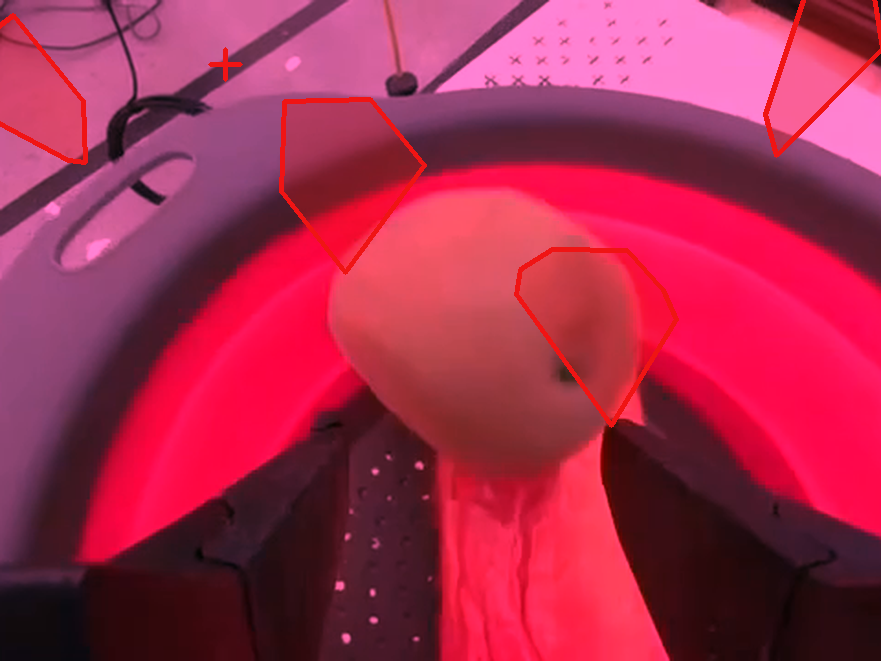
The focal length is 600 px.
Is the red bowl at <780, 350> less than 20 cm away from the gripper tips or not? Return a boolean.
true

